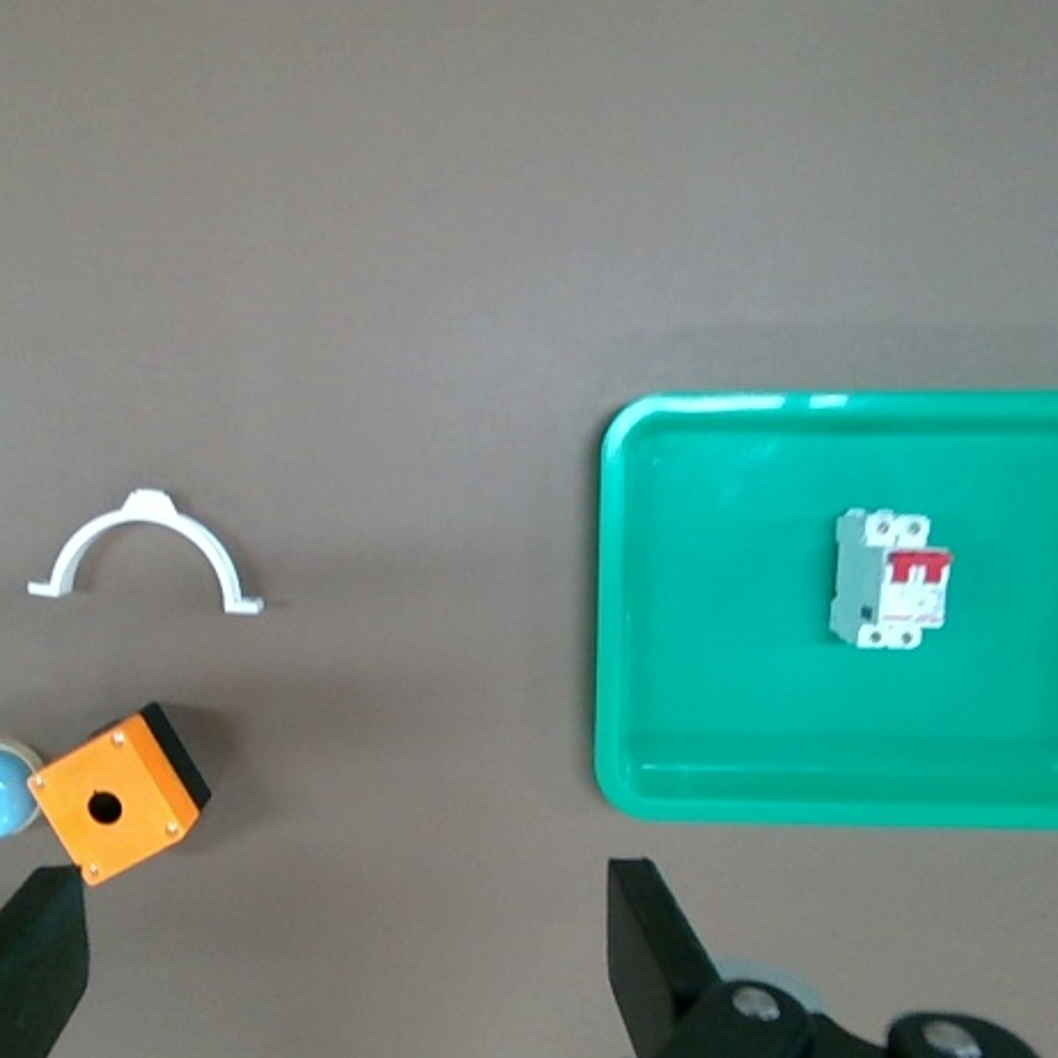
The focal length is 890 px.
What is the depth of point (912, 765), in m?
0.56
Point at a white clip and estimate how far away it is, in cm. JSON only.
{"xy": [148, 506], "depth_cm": 56.4}
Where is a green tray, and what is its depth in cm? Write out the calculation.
Position in the image: (744, 712)
Opposite edges: (864, 393), (864, 822)
Span in pixels = 822 − 393 = 429 px
True span ≈ 26.2 cm
Depth = focal length × true span ÷ span in pixels = 890 × 26.2 ÷ 429 = 54.4 cm
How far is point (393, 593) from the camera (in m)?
0.58
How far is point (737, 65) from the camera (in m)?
0.52
